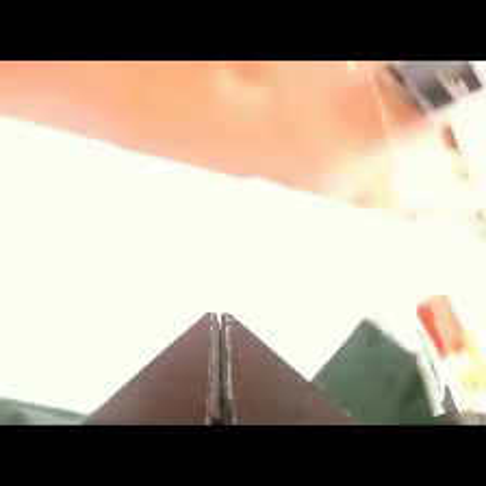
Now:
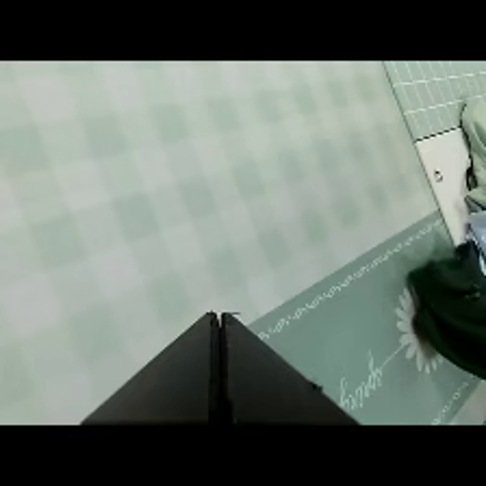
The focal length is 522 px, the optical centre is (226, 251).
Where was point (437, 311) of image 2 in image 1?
out of view
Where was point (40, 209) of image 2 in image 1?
out of view
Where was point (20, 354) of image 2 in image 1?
out of view
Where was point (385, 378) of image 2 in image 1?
out of view
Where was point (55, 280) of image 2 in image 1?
out of view
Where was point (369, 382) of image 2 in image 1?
out of view
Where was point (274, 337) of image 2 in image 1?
out of view
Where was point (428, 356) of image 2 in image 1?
out of view
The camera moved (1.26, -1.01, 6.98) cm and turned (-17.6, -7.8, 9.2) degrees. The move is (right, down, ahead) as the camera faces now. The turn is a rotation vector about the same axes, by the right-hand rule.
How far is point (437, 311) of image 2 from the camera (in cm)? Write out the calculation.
Same point in image 1: out of view, so can't triangulate
Depth by eye ≈ 70.0 cm
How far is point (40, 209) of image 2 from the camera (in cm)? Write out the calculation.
Same point in image 1: out of view, so can't triangulate
Depth by eye ≈ 41.2 cm
